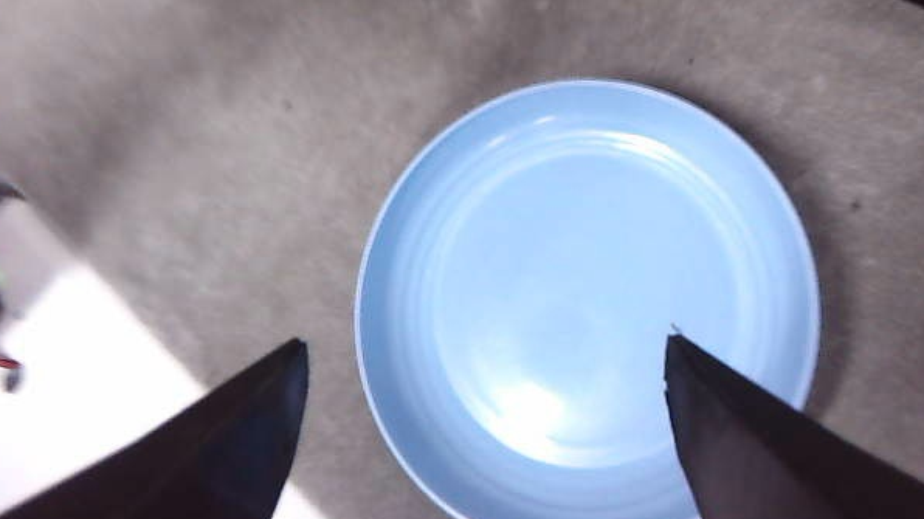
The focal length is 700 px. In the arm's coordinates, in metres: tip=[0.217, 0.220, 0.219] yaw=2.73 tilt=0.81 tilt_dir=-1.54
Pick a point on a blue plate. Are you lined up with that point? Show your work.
Blue plate: at (588, 312)
Going straight down, the gripper lands at: (674, 412)
Error right in the image ≈ -0.032 m
Error up in the image ≈ 0.042 m
Image right, in the arm's axes = (cos(yaw), sin(yaw)) = (cos(2.73), sin(2.73)) = (-0.916, 0.400)
Image up, in the arm's axes = (-sin(yaw), cos(yaw)) = (-0.400, -0.916)
Move = error right × image right + error up × image up = -0.032 × (-0.916, 0.400) + 0.042 × (-0.400, -0.916) = (0.013, -0.051) m
Goal = tip + move = (0.217, 0.220) + (0.013, -0.051) = (0.230, 0.169) m
Distance to move = √(0.013² + (-0.051)²) = 0.053 m
Lined up (within 0.02 m)? 0.053 ≥ 0.02, so no
